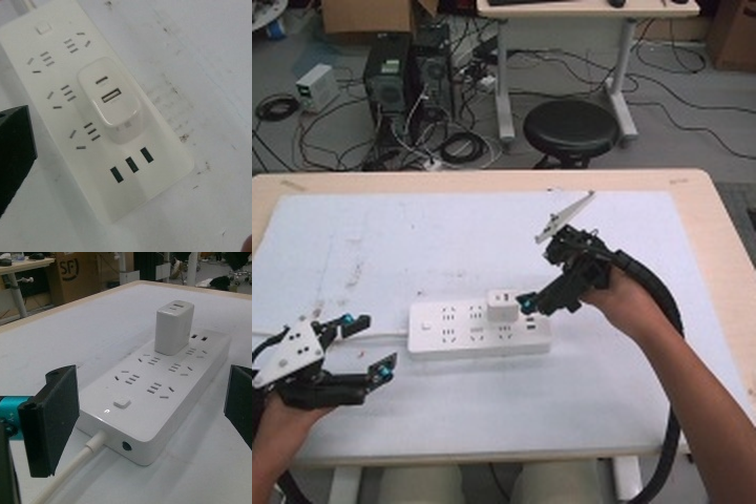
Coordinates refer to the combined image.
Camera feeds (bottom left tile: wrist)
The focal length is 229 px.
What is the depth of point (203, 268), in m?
3.473
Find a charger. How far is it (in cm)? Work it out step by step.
Position in the image: (174, 325)
Endpoints: (172, 355), (176, 301)
Size in pixels = √((176 − 172)² + (355 − 301)²) = 54 px
True size ≈ 6.2 cm
Depth = focal length × true size ÷ size in pixels = 229 × 6.2 ÷ 54 = 26.3 cm
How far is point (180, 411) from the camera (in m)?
0.202
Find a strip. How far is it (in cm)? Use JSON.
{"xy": [157, 394], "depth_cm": 20.8}
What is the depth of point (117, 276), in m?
2.865
